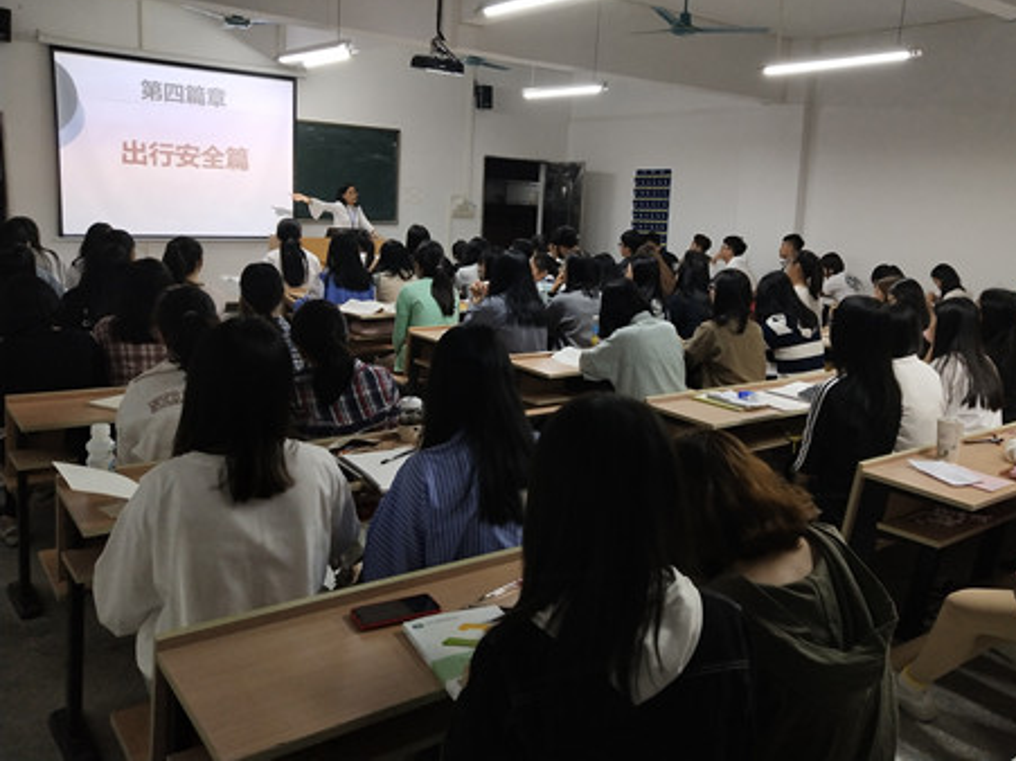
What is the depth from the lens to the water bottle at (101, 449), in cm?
251.1
